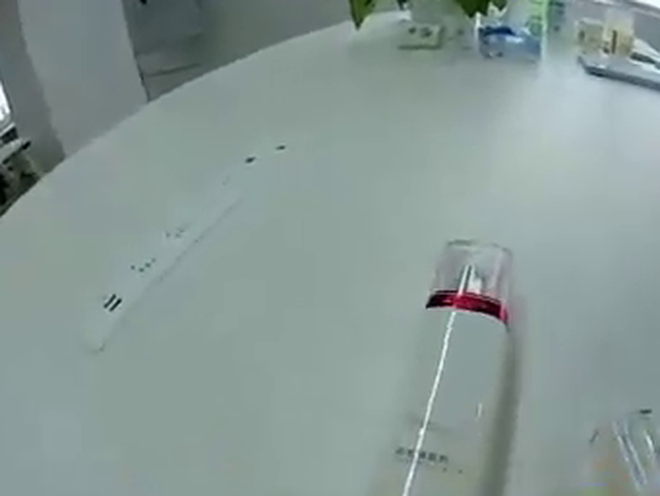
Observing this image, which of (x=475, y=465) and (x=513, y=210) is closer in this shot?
(x=475, y=465)

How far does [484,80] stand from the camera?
1.821ft

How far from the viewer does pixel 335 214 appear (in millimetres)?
308

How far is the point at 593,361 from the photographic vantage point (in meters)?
0.17

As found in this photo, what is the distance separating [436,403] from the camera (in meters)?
0.13

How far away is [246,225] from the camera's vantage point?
1.051 feet

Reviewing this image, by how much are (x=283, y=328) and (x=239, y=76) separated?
2.492ft

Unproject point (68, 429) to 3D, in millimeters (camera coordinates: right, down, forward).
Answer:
(-170, 98, 199)

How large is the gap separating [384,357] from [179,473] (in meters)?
0.12

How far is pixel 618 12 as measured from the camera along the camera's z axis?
0.71m

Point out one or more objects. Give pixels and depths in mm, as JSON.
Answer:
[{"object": "white table", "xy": [240, 343], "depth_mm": 224}, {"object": "tall frosted bottle", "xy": [434, 421], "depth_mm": 128}, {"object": "power strip", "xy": [173, 237], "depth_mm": 334}]

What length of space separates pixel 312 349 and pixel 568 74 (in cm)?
67.2

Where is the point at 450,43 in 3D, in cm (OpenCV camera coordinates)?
(22.2, -43.8, 75.6)

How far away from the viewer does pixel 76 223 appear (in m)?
0.43

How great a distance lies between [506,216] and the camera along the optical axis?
0.28 meters

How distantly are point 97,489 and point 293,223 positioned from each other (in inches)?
8.79

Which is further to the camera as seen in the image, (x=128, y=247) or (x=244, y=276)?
(x=128, y=247)

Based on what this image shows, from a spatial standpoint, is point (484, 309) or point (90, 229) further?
point (90, 229)
